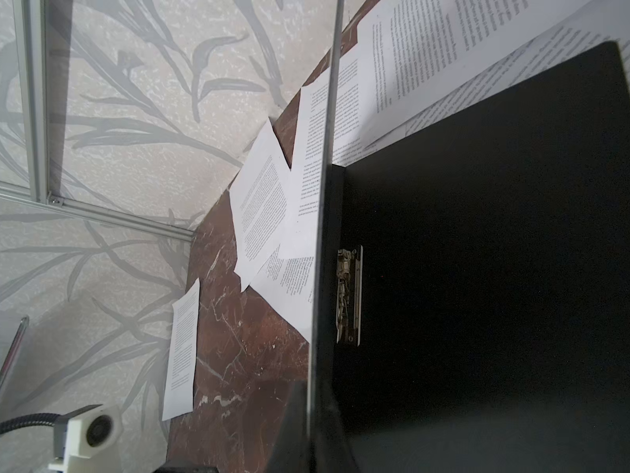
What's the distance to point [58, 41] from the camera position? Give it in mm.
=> 433 mm.
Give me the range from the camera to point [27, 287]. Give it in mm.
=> 644 mm.
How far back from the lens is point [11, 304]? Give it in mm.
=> 615 mm.
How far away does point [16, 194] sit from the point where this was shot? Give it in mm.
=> 675 mm.
